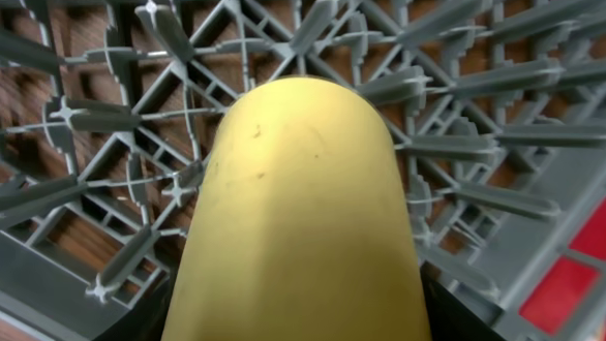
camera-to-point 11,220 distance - 6.3 in
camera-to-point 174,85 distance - 8.3 in
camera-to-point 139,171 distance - 8.1 in
